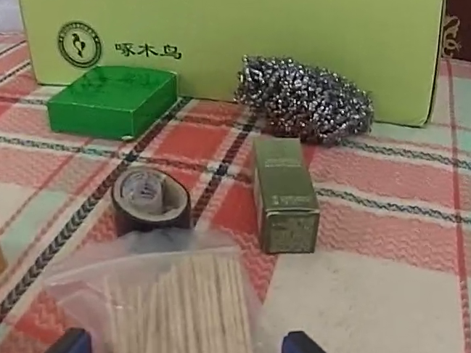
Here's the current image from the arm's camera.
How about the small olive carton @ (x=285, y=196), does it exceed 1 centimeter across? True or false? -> True.
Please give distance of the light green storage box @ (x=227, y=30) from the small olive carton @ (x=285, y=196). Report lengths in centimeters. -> 13.7
